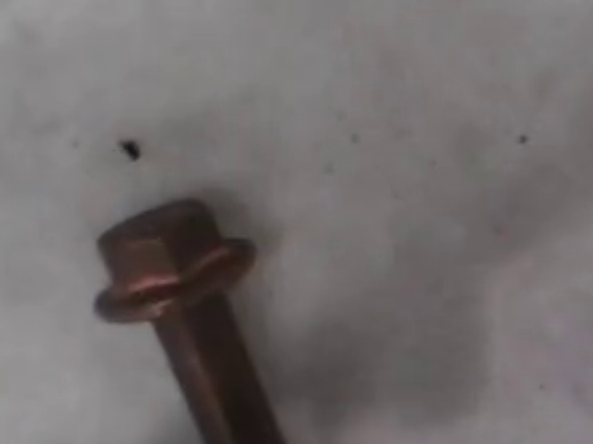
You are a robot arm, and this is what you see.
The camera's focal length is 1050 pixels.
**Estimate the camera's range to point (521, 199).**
Estimated at 14.2 cm.

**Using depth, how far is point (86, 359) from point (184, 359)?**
The distance is about 1.6 cm.

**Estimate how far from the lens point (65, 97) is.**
Its depth is about 12.8 cm.

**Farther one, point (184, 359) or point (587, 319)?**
Looks like point (587, 319).

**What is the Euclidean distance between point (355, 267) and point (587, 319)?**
Around 3.5 cm, point to point.

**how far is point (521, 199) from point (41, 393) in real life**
~6.7 cm

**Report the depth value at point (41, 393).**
Roughly 13.1 cm from the viewpoint.

